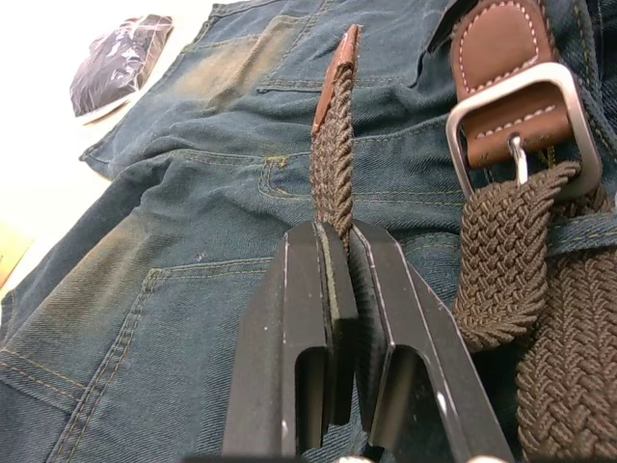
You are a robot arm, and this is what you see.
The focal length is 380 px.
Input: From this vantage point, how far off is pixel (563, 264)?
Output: approx. 10.5 centimeters
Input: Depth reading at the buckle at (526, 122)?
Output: approx. 12.0 centimeters
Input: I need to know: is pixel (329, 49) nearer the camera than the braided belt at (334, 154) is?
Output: no
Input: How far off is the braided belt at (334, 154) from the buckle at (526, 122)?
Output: approx. 6.8 centimeters
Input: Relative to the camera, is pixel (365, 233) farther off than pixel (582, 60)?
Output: no
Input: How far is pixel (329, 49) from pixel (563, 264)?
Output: approx. 26.5 centimeters
